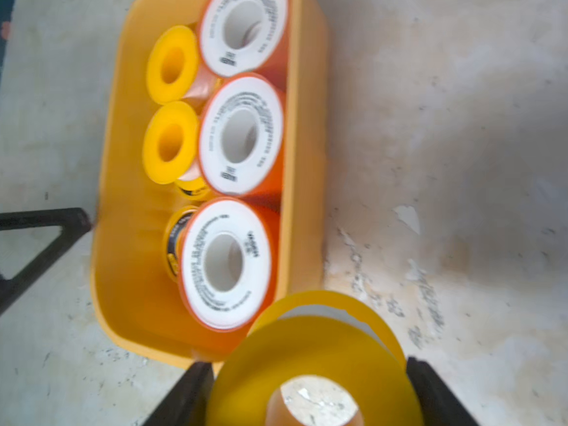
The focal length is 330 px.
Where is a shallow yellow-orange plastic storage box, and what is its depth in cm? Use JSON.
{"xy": [143, 316], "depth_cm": 22.1}
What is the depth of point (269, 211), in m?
0.188
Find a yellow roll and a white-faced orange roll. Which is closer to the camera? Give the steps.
Yellow roll: at (312, 335), depth ≈ 7.9 cm
White-faced orange roll: at (244, 22), depth ≈ 22.2 cm
Compare the depths: 7.9 < 22.2
Closer to the camera: yellow roll
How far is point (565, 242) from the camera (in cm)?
15.8
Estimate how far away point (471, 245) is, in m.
0.177
